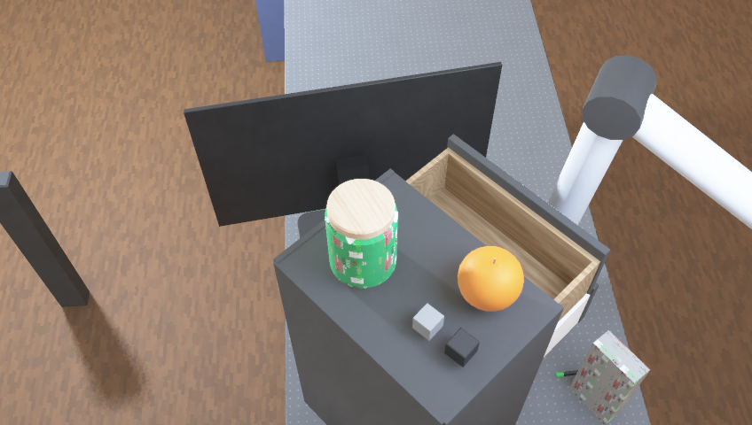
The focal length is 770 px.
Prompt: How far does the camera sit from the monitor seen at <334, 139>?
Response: I'd say 1.31 m.

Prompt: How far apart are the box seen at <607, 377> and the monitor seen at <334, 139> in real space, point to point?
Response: They're about 0.60 m apart.

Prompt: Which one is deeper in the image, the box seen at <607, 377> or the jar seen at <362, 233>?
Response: The farther one is the box.

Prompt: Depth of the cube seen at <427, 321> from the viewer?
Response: I'd estimate 0.91 m.

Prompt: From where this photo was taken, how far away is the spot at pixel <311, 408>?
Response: 1.37 m, roughly.

